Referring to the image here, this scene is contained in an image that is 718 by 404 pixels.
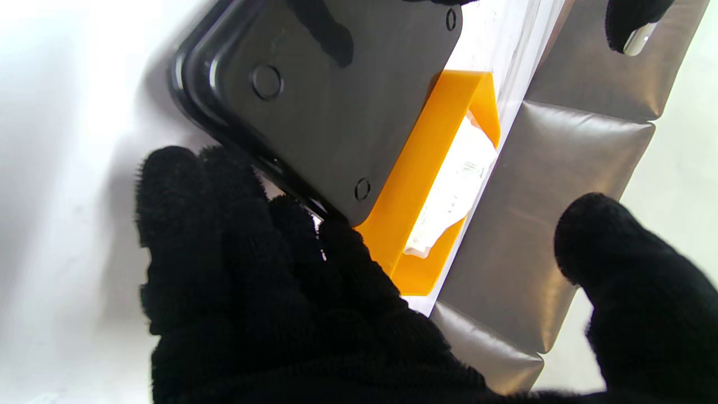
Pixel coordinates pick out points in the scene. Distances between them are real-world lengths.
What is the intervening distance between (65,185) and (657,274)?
6.44 inches

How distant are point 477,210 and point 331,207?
48.2cm

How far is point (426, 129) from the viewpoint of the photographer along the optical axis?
0.668 ft

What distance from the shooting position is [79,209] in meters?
0.108

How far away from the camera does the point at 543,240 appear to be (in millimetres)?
482

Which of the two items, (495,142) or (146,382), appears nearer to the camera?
(146,382)

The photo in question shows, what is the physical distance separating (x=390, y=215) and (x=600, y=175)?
440mm

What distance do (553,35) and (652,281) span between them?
66.5 centimetres

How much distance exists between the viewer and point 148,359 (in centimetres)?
14.8

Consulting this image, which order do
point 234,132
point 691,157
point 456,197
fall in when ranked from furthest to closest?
point 691,157, point 456,197, point 234,132

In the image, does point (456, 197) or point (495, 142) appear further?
point (495, 142)

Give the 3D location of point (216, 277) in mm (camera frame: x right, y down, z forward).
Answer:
(-30, 16, 64)

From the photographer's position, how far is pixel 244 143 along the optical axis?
3.59 inches

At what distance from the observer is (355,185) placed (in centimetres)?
13.5

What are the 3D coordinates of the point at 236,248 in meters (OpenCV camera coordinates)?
(-0.028, 0.010, 0.070)

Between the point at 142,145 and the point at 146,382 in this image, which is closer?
the point at 142,145

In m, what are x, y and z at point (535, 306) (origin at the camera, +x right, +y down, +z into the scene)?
(0.271, 0.158, 0.465)

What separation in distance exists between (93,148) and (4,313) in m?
0.063

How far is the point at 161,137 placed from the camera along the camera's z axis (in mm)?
120

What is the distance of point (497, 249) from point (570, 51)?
0.372 metres

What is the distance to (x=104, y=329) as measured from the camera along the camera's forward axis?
12.7 cm

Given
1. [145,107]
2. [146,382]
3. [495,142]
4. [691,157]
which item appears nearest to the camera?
[145,107]

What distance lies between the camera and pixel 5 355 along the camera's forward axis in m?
0.104
